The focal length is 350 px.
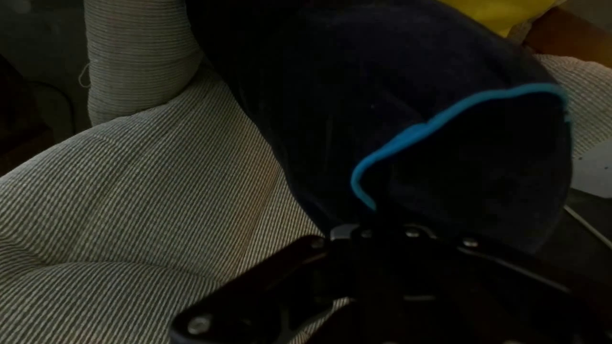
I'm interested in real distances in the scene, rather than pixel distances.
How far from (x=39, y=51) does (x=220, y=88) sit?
79.8 cm

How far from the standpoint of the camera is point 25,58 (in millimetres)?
970

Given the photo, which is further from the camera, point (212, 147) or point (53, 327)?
point (212, 147)

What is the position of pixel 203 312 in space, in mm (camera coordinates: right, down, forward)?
(-26, 35, 89)

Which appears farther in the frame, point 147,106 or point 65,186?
point 147,106

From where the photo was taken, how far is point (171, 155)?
416 mm

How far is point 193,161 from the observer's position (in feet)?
1.410

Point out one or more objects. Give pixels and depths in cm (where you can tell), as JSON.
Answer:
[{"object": "armchair", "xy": [144, 191], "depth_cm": 38.2}, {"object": "case", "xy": [311, 96]}]

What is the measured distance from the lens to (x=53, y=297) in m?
0.288

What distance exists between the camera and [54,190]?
342 millimetres

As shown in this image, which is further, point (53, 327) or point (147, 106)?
point (147, 106)

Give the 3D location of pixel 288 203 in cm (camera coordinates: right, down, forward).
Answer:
(-2.9, 4.1, 48.9)

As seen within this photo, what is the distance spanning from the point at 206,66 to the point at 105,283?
1.065ft

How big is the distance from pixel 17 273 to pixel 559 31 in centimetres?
65.4

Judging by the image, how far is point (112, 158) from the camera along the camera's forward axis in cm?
38.0

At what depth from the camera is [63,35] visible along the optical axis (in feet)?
3.106

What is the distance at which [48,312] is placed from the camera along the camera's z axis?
280 millimetres

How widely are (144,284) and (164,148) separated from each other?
0.159m
